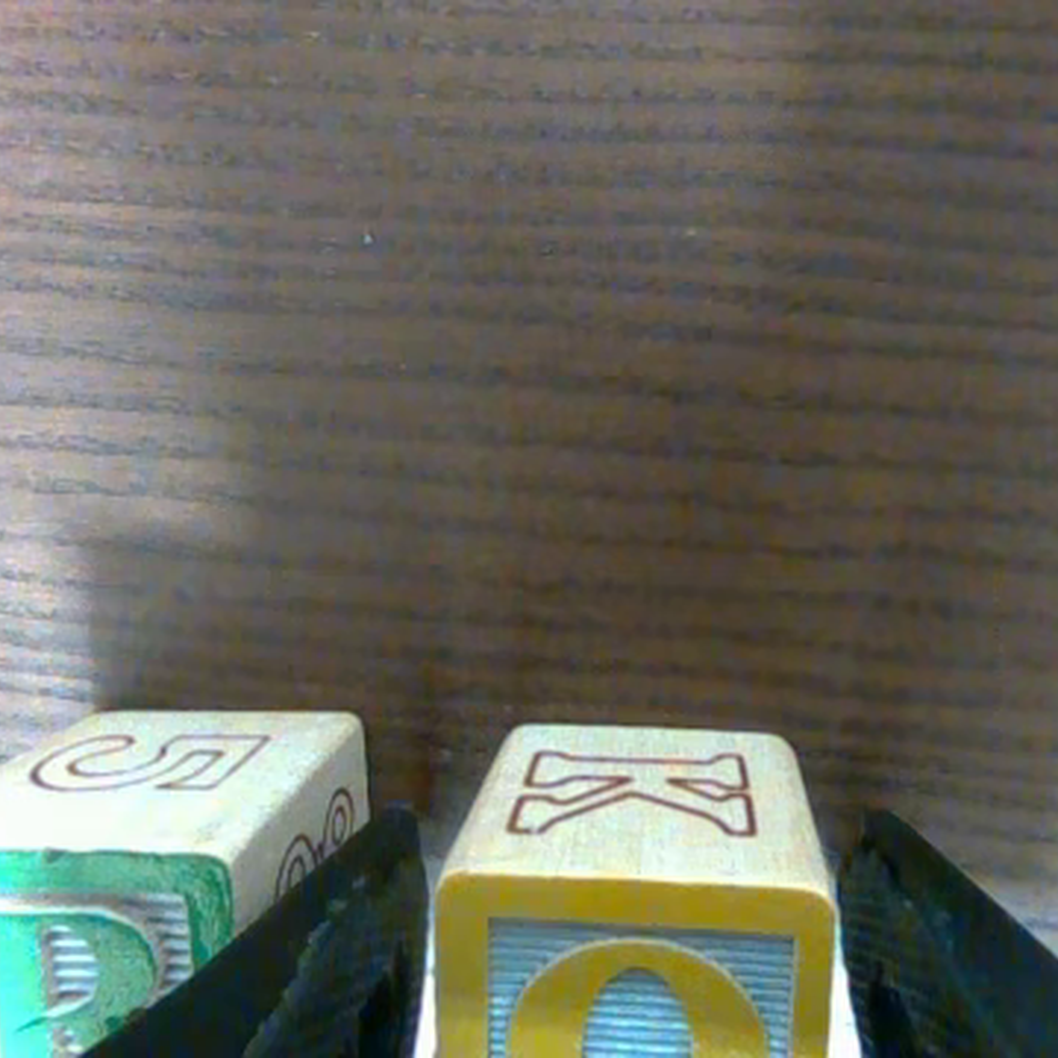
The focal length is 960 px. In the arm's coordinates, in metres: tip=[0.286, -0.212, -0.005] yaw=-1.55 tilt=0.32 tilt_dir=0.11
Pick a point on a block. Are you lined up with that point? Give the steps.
Block: at (60, 891)
Going straight down, the gripper lands at: (614, 868)
Gap right in the image ≈ -0.040 m
Gap up in the image ≈ 0.010 m (as if seen from straight overhead; perspective puts the point's pixel below the landing spot)
Image right, in the arm's axes = (cos(yaw), sin(yaw)) = (cos(-1.55), sin(-1.55)) = (0.021, -1.000)
Image up, in the arm's axes = (-sin(yaw), cos(yaw)) = (1.000, 0.021)
Move = gap right × image right + gap up × image up = -0.040 × (0.021, -1.000) + 0.010 × (1.000, 0.021) = (0.009, 0.040) m
Goal = tip + move = (0.286, -0.212) + (0.009, 0.040) = (0.295, -0.172) m
Distance to move = √(0.009² + 0.040²) = 0.041 m
Lined up (within 0.02 m)? 0.041 ≥ 0.02, so no
